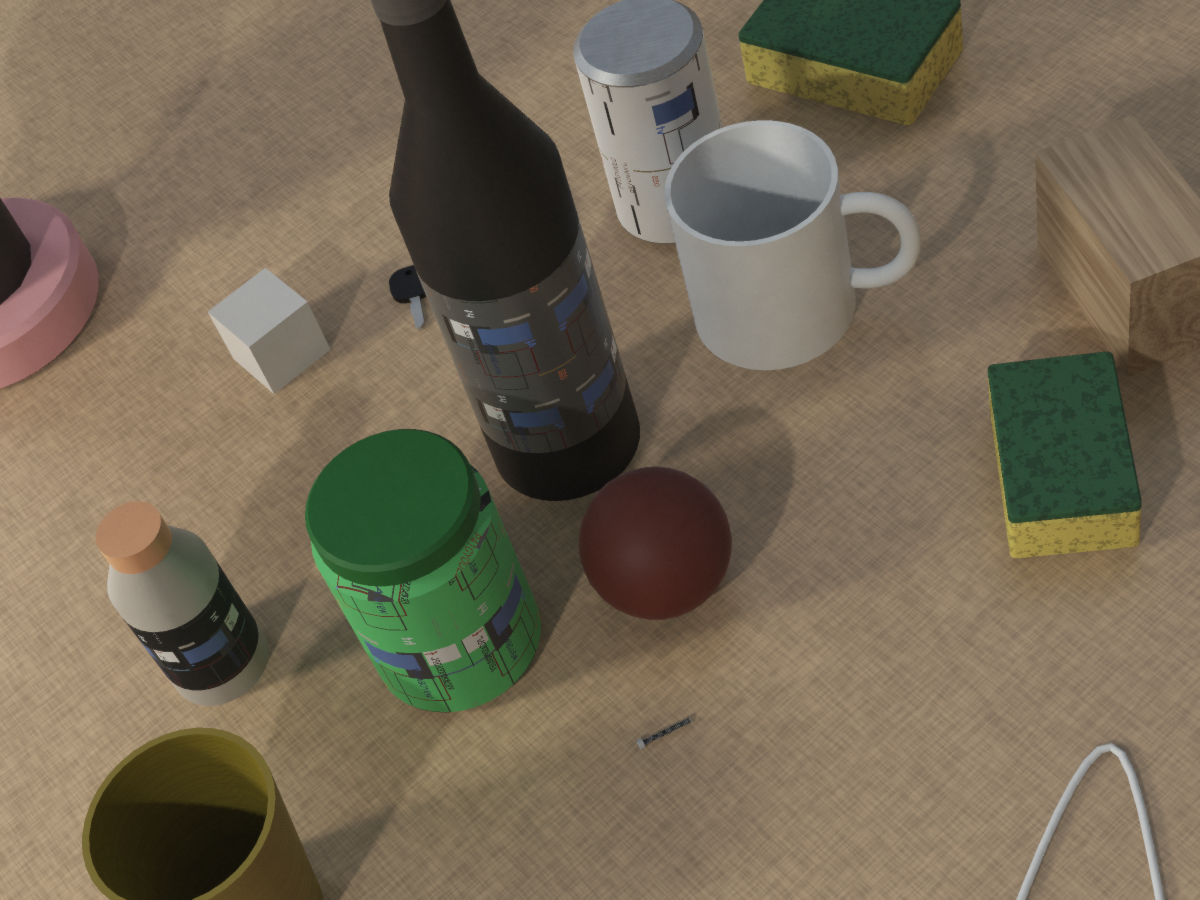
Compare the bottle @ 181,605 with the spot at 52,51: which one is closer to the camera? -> The bottle @ 181,605.
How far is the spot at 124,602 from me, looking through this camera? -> 83 centimetres.
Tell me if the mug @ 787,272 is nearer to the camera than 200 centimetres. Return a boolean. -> True
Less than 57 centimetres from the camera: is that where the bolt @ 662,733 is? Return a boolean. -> False
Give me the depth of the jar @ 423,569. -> 78 centimetres.
